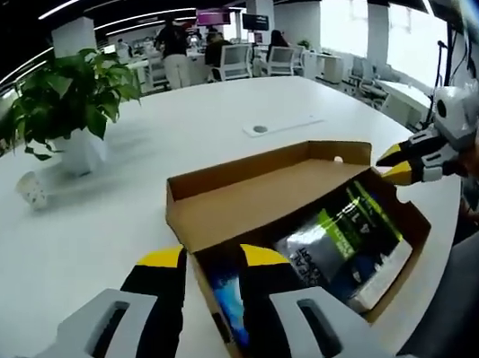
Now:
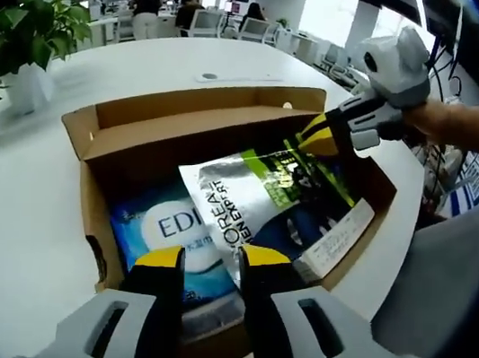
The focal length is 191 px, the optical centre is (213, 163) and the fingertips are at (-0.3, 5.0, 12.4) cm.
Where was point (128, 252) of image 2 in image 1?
[229, 312]
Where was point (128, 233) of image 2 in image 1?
[224, 296]
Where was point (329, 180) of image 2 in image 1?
[384, 220]
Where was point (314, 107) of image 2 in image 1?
[363, 160]
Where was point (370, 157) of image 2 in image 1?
[410, 201]
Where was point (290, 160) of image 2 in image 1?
[354, 211]
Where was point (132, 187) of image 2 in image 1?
[226, 261]
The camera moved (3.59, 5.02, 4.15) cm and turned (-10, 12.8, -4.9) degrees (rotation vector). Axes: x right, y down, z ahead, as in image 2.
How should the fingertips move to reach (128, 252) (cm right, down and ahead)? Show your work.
Same point in image 1: (229, 312)
Lens distortion: too large to triangulate
Depth ~ 12.9 cm
Right of the camera ~ -6.8 cm
Down from the camera ~ 7.1 cm
Offset = (right, down, depth) - fingertips = (-6.8, 7.1, 12.9) - (-0.3, 5.0, 12.4) = (-6.5, 2.1, 0.5) cm
If I closed now, would that point be between the fingertips? no
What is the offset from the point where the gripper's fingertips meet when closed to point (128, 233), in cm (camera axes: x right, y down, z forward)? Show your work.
Same point in image 1: (224, 296)
Lens distortion: too large to triangulate
Depth ~ 14.5 cm
Right of the camera ~ -7.3 cm
Down from the camera ~ 6.1 cm
Offset = (right, down, depth) - fingertips = (-7.3, 6.1, 14.5) - (-0.3, 5.0, 12.4) = (-7.0, 1.1, 2.1) cm
If I closed now, would that point be between the fingertips? no
